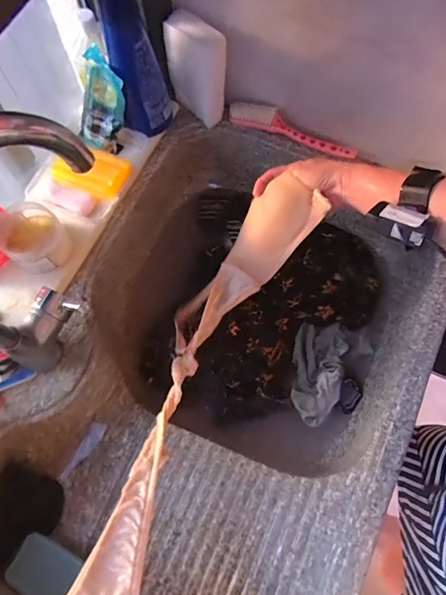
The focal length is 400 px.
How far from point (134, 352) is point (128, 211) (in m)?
0.28

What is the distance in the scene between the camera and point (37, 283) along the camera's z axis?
1.906 ft

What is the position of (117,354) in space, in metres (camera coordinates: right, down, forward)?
(-0.179, 0.099, 0.683)

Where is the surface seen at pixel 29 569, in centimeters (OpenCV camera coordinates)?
(-25.3, 35.6, 51.2)

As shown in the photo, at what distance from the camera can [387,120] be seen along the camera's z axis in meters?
0.60

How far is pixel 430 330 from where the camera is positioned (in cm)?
57.4

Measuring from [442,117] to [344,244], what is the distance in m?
0.27

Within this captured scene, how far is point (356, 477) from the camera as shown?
1.695 ft

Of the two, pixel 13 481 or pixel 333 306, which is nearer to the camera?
pixel 13 481

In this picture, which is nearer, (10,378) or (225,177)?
(10,378)

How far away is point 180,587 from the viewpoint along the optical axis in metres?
0.51

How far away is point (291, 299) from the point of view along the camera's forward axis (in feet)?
2.43

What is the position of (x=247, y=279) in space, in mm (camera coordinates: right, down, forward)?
(37, -26, 589)

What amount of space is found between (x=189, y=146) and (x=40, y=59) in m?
0.31

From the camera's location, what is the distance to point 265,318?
706 mm

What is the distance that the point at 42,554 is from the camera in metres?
0.52

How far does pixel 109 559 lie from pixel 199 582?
196mm

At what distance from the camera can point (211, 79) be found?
0.62 m

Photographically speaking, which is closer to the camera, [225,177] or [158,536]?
[158,536]

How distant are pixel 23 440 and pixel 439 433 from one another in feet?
2.18

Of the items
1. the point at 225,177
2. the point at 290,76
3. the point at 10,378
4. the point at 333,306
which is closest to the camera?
the point at 10,378

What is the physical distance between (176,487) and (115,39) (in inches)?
24.10

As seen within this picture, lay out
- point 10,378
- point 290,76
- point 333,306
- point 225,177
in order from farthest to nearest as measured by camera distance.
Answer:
point 225,177, point 333,306, point 290,76, point 10,378
